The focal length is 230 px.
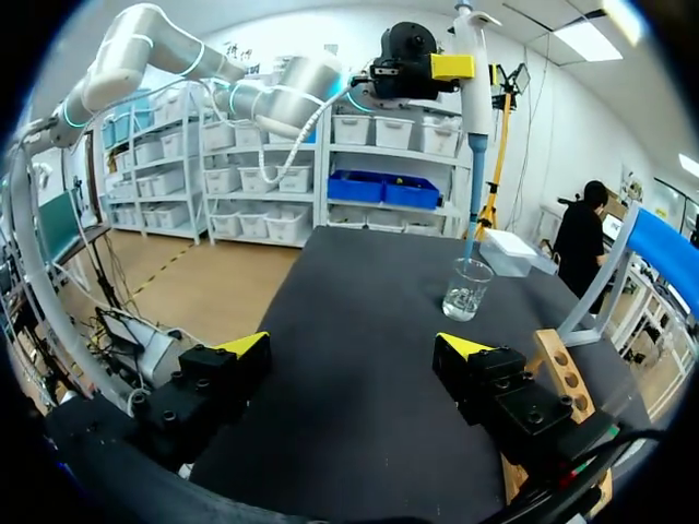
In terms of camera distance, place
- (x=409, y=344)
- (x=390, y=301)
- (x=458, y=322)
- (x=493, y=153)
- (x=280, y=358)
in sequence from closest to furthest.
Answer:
(x=280, y=358), (x=409, y=344), (x=458, y=322), (x=390, y=301), (x=493, y=153)

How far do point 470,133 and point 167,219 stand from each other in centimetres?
295.3

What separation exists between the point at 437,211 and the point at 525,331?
1.545 m

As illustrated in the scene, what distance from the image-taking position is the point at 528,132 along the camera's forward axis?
5.371ft

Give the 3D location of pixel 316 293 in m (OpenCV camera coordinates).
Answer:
(-0.062, 0.062, 0.370)

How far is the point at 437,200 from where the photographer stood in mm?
1634

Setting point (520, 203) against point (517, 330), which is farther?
point (520, 203)

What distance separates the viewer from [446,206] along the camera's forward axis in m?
1.795

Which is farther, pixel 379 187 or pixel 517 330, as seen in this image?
pixel 379 187

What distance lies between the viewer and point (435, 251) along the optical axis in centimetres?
53.6

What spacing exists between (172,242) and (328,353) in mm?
2732

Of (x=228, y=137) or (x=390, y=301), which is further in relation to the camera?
(x=228, y=137)

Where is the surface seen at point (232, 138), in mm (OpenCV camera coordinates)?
(-1053, -1009, 1607)

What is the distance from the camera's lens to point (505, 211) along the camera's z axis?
2073 millimetres

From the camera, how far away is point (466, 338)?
0.290 m

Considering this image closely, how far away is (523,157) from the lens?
177.2 cm

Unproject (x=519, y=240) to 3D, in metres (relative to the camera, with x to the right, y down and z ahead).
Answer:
(0.417, -0.036, 0.473)

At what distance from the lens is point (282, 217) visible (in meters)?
1.934

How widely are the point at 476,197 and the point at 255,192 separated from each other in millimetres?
1951

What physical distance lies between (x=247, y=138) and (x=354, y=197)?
104.7 centimetres

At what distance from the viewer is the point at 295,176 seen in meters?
1.751

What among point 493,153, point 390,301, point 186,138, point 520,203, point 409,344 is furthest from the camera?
point 520,203

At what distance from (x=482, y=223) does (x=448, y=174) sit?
30.03 inches
